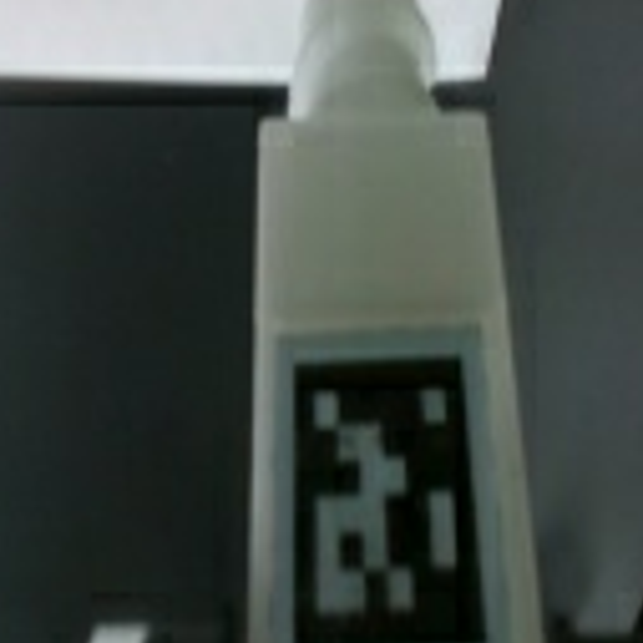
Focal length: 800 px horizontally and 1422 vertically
- camera range to the spot at pixel (103, 326): 299 mm
- farther from viewpoint the spot at pixel (215, 37) vs the spot at pixel (225, 326): The spot at pixel (225, 326)
- depth reading for the spot at pixel (53, 235): 277 mm
- estimated depth of the spot at pixel (58, 513): 346 mm
